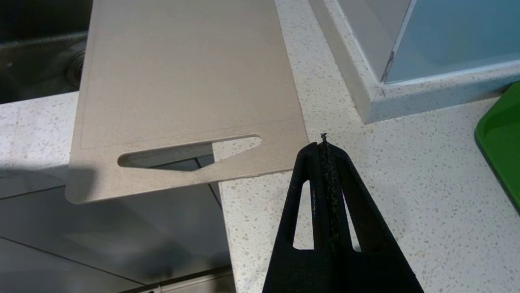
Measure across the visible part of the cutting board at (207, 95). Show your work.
Actual size ≈ 25.9 cm
Endpoints: (79, 95), (297, 95)
Apparent size = 297 − 79 = 218 px
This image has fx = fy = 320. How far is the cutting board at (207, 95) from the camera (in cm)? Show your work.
Depth = focal length × actual size ÷ apparent size = 320 × 25.9 ÷ 218 = 38.0 cm
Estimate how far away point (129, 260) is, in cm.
74.3
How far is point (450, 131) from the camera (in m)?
0.370
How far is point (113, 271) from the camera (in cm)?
78.0
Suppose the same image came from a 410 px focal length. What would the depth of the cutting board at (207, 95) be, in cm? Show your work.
Depth = focal length × actual size ÷ apparent size = 410 × 25.9 ÷ 218 = 48.7 cm
